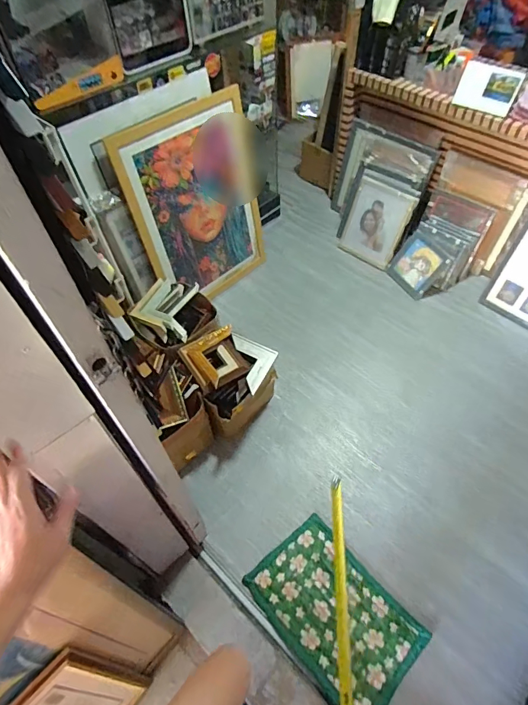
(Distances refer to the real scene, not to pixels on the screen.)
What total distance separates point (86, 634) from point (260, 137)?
6.578 feet

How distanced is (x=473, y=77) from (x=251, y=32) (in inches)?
38.00

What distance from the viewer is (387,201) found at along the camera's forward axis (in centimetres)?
207.3

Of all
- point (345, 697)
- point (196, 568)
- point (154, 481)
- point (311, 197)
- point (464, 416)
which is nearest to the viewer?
point (345, 697)

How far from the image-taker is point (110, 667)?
1.113 meters

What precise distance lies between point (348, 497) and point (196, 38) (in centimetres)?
182.1

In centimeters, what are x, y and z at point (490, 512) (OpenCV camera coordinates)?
(77.8, 54.8, 141.9)

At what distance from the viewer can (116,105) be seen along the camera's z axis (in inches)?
59.37

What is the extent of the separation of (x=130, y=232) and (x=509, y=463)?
1.664 meters

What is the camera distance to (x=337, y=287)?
7.134 ft

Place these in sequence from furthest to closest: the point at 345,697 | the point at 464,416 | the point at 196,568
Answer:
the point at 464,416
the point at 196,568
the point at 345,697

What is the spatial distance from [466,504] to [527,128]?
4.911 ft

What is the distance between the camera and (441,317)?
2.023 m

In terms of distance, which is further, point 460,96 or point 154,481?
point 460,96

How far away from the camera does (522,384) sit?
200.8cm

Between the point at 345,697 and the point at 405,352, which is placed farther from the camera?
the point at 405,352

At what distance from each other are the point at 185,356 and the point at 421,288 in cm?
124.5

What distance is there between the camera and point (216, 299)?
203.2cm

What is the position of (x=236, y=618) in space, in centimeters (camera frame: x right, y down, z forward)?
(-8.0, 77.6, 120.5)

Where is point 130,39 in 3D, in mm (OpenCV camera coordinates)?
(-465, -1091, 1440)

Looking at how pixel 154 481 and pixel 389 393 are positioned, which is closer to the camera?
pixel 154 481

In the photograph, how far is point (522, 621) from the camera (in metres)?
1.204

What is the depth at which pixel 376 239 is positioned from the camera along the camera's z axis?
216.2 cm
